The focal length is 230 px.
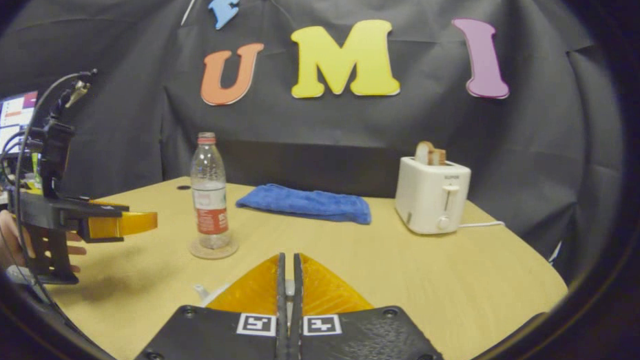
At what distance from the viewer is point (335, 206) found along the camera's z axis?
57.8cm

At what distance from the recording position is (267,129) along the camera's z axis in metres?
0.75

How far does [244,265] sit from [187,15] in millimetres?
1485

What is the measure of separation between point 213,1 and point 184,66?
533 mm

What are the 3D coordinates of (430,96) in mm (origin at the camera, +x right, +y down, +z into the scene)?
(336, -267, 543)

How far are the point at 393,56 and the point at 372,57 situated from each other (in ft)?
0.22

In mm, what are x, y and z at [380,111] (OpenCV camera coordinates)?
(189, -228, 617)

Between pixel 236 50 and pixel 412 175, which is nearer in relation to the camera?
pixel 412 175

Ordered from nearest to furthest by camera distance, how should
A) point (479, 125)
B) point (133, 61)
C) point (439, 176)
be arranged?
point (439, 176) < point (479, 125) < point (133, 61)

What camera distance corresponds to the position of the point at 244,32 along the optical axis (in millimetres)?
712

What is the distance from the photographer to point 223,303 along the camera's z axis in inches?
3.19

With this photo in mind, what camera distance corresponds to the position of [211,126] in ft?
2.64

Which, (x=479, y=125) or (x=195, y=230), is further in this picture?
(x=479, y=125)

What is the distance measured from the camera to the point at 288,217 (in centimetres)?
54.1

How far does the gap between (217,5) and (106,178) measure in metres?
1.20

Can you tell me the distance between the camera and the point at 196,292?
22.9 cm

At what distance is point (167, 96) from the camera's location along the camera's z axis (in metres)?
0.84

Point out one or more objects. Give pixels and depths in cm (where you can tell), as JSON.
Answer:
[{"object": "teapot", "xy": [216, 293]}, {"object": "monitor", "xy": [10, 120]}, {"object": "bottle", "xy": [210, 193], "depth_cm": 30.7}, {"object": "coaster", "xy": [213, 254], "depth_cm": 33.2}]
